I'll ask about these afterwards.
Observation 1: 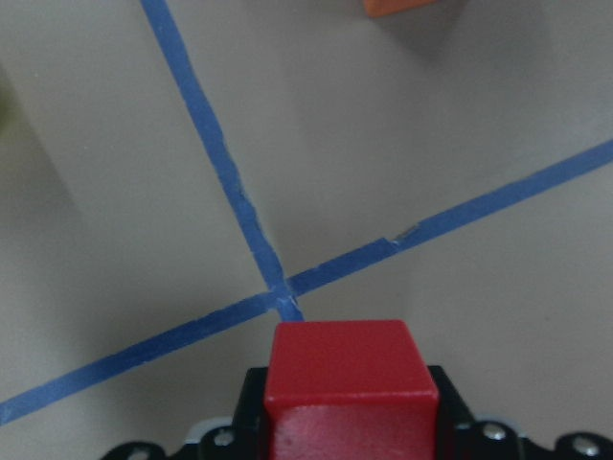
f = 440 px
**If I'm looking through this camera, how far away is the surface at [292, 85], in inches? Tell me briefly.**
Close to 7.6 inches.

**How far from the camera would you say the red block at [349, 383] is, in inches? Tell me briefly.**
It's 5.2 inches away.

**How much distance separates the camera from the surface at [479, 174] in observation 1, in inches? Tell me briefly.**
Looks like 8.0 inches.

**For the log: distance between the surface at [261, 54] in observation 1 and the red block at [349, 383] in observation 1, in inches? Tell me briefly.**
Close to 5.5 inches.

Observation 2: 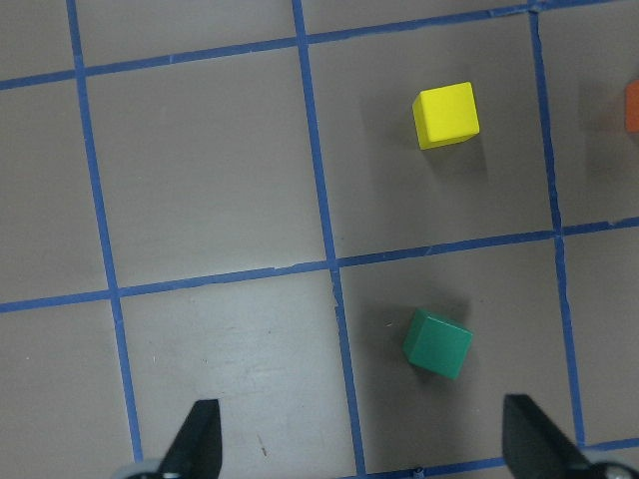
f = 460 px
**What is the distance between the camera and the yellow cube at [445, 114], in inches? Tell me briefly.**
Looks like 17.2 inches.

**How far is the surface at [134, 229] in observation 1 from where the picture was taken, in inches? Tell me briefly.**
Close to 7.8 inches.

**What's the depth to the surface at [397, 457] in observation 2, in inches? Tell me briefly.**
Roughly 19.7 inches from the viewpoint.

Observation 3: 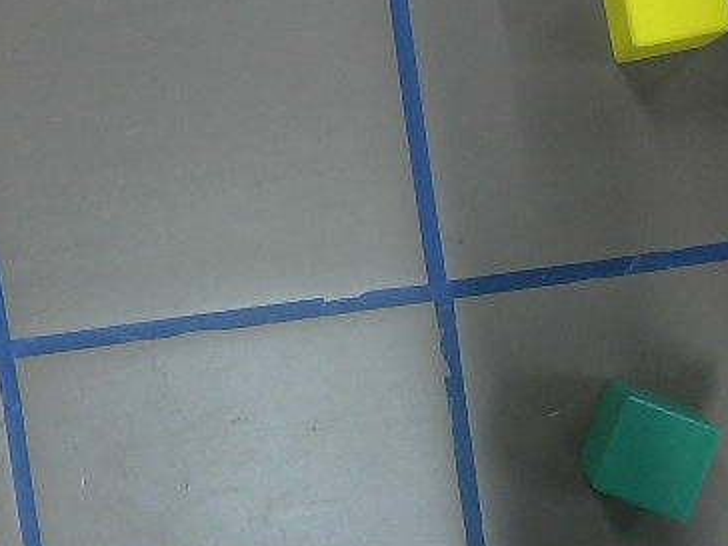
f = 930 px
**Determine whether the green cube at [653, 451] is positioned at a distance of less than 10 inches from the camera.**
no

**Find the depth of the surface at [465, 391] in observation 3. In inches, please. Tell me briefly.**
19.6 inches.

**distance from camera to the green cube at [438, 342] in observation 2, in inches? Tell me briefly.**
Its depth is about 17.5 inches.

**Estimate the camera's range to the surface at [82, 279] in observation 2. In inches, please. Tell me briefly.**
It's roughly 19.6 inches from the lens.

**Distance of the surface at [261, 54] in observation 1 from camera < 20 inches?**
yes

